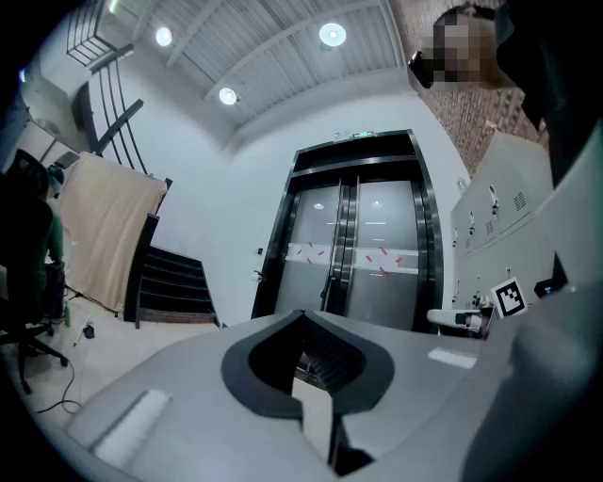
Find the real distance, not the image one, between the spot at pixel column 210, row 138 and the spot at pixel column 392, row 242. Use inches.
approx. 222.9 in
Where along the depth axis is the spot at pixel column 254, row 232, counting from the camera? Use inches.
approx. 87.2 in
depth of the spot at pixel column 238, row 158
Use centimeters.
approx. 391.2 cm
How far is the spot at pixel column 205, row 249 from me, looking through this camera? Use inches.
approx. 114.1 in
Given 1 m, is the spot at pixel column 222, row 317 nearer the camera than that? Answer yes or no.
no
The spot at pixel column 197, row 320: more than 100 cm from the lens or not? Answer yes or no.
yes
